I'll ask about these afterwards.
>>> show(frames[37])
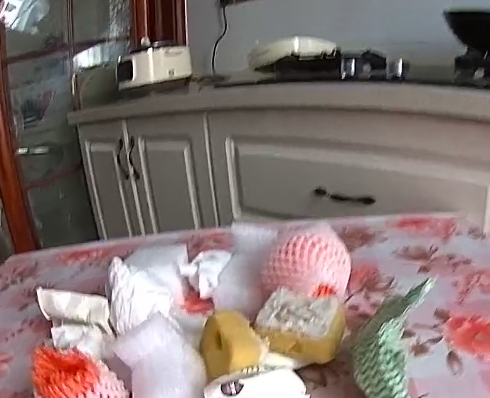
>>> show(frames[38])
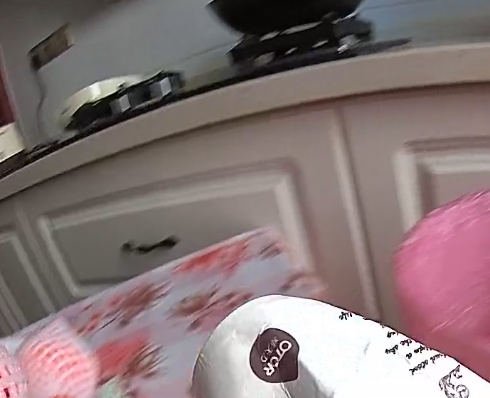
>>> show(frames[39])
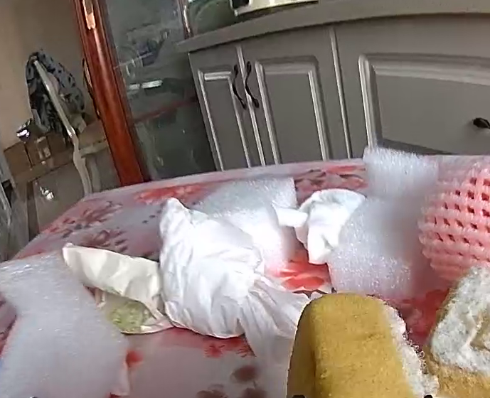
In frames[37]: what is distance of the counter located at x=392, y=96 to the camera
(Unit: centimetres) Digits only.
64.7
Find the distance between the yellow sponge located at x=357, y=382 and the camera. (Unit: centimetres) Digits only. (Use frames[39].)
9.9
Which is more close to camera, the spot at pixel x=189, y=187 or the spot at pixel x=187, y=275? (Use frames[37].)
spot at pixel x=187, y=275
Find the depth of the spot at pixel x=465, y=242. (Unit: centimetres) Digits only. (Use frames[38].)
33.4
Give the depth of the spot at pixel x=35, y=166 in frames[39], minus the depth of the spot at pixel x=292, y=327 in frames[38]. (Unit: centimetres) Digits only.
446.6
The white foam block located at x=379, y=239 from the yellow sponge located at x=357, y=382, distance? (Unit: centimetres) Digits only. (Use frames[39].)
17.2
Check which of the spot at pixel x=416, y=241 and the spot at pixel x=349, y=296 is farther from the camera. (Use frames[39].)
spot at pixel x=416, y=241
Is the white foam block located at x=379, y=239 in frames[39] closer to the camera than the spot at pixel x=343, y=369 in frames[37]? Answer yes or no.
Yes.
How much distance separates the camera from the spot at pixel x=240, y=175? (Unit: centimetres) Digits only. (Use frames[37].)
98.5
